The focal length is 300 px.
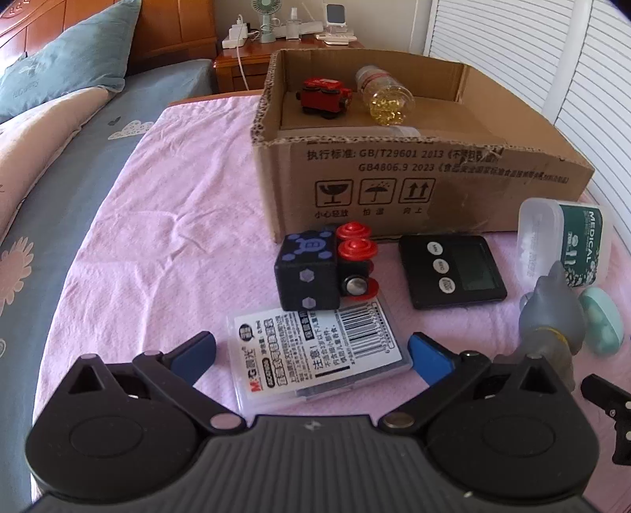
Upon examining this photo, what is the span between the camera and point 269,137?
0.505 ft

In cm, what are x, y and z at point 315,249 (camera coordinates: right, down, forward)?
(0.2, -0.8, 14.7)

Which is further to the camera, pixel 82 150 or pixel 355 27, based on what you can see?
pixel 355 27

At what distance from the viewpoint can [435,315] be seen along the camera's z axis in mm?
162

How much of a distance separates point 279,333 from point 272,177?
80 mm

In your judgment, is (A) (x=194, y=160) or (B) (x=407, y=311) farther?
(A) (x=194, y=160)

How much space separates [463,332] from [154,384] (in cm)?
16.0

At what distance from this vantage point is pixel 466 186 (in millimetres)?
156

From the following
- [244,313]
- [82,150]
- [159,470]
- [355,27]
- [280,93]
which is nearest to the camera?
[159,470]

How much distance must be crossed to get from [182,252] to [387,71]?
0.319 metres

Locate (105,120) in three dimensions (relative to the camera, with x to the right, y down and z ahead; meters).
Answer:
(-0.503, -0.351, 0.521)

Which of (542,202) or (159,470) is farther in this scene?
(542,202)

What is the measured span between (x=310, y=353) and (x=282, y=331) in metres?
0.019

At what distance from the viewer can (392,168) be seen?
14.4cm

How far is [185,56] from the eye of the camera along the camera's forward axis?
0.756 meters

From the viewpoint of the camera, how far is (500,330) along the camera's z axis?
15.5 cm

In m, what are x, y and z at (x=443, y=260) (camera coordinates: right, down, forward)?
(0.084, -0.003, 0.175)

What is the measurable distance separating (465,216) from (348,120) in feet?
0.527

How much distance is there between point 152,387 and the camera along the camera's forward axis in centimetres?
7.1

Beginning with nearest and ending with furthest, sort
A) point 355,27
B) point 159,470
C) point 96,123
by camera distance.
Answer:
point 159,470 < point 96,123 < point 355,27

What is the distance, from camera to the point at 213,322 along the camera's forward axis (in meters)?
0.160

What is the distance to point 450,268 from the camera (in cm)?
17.1

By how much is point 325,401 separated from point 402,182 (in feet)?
0.399
